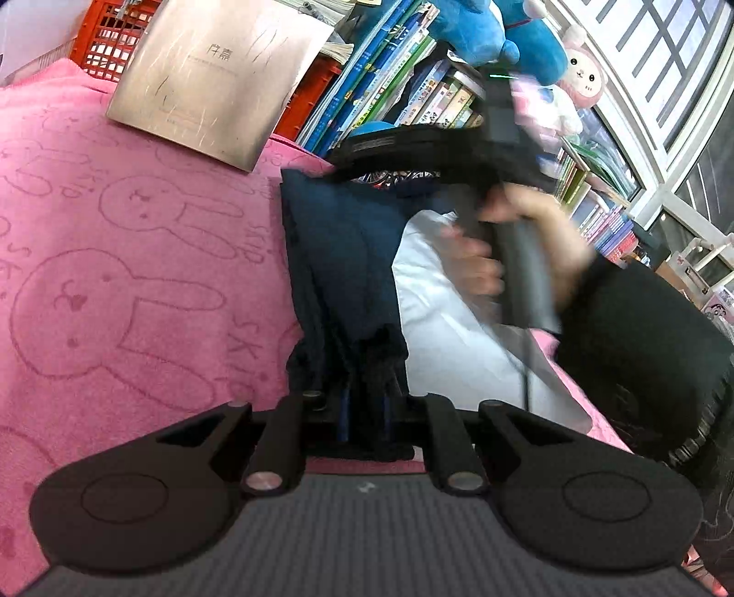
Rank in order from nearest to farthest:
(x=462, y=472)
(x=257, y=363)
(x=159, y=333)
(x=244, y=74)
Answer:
(x=462, y=472)
(x=159, y=333)
(x=257, y=363)
(x=244, y=74)

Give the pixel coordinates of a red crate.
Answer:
(106,46)

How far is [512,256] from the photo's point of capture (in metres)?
0.206

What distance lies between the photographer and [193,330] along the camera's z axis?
0.138m

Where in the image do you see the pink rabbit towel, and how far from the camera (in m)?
(115,253), 0.137 m

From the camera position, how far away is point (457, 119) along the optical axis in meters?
0.494

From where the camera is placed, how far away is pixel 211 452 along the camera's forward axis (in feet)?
0.207

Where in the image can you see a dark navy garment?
(330, 257)

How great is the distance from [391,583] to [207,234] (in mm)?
202

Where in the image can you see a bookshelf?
(390, 87)

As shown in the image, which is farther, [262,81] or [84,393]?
[262,81]

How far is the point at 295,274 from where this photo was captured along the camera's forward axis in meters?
0.202

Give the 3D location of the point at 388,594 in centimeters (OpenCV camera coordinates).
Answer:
(0.3, 4.0, 3.4)

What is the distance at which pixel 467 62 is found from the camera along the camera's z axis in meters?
0.426

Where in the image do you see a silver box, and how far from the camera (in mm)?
(220, 78), 229 mm

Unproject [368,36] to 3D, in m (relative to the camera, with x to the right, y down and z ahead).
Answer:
(0.001, -0.339, 0.350)

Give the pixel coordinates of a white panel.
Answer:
(441,322)

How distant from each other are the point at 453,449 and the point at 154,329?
4.88 inches

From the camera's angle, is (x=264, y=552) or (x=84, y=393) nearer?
(x=264, y=552)

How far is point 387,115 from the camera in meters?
0.445

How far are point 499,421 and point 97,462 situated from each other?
0.097m

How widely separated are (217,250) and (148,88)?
0.183 metres

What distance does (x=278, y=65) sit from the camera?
0.239 meters
